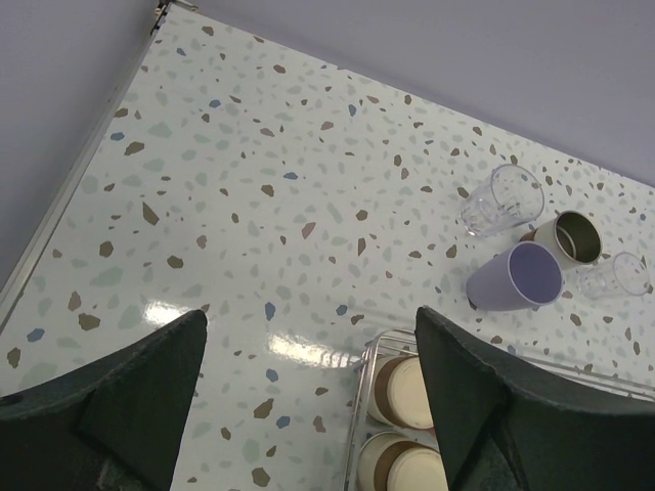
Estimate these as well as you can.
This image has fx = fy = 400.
(1) Check if the point at (567,95) is closer to camera than the point at (128,404).
Solution: No
(2) Check if the point at (15,239) is closer to camera than the point at (108,438).
Solution: No
(3) Check if the point at (439,94) is closer to camera than the point at (97,195).
Solution: No
(4) Straight-line distance, the point at (67,194) to the point at (439,94), in centimeters?
Solution: 55.3
(5) How far does the point at (67,194) lie from the point of view of this shot, in centimeters?
Solution: 45.5
(6) How far does the point at (567,95) sit from the point at (97,195), in centimeters?
Solution: 66.7
(7) In the actual world, the point at (108,438) is how far from the point at (128,404), in centimeters?
Solution: 0.9
